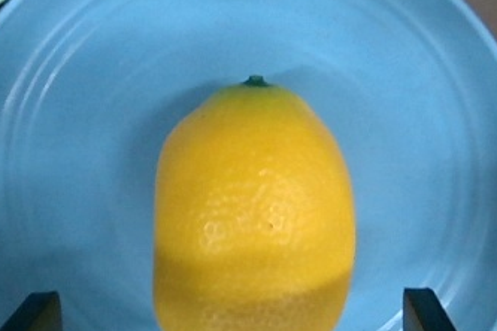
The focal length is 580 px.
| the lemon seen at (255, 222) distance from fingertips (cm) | 2.6 |
